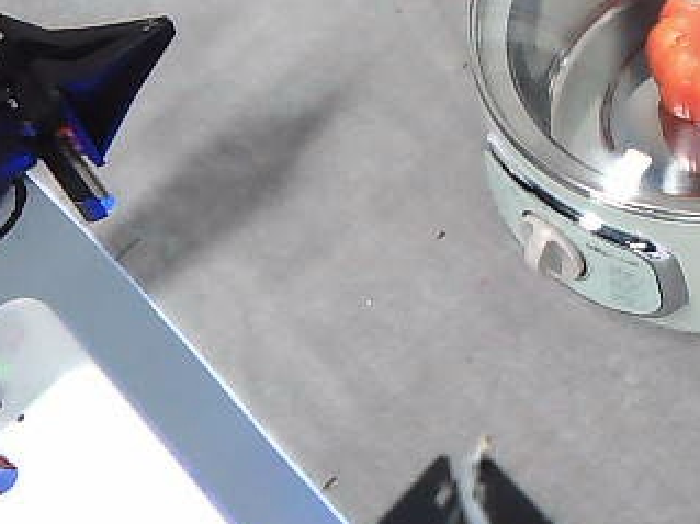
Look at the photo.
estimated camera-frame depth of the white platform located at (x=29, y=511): 587 mm
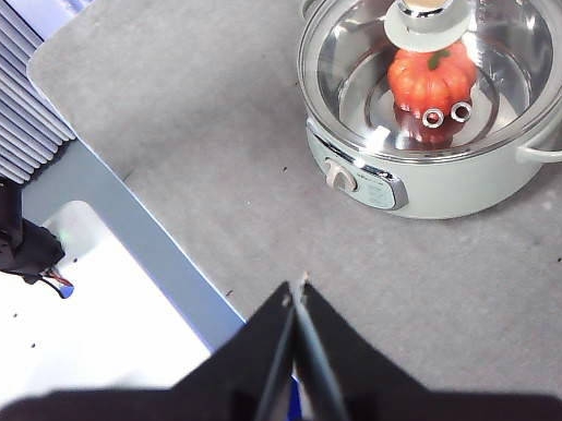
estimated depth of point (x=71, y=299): 582 mm
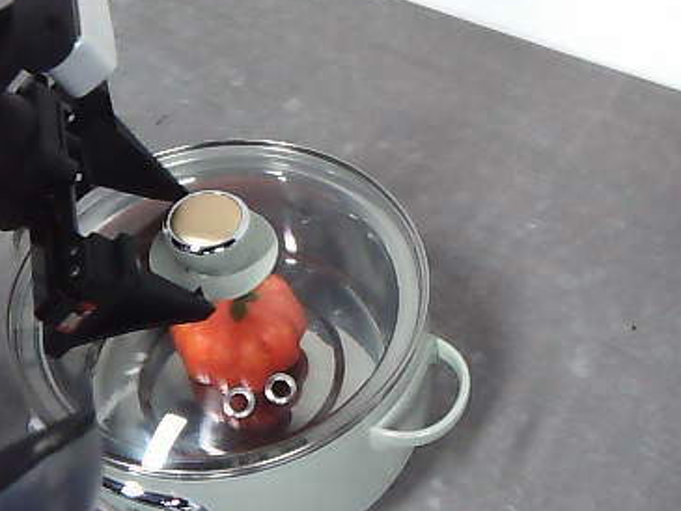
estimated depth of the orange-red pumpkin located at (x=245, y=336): 512 mm
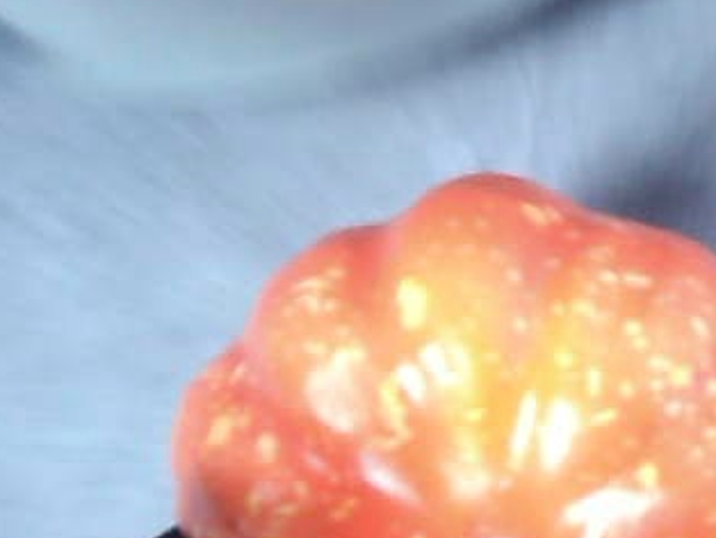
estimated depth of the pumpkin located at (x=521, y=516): 98 mm
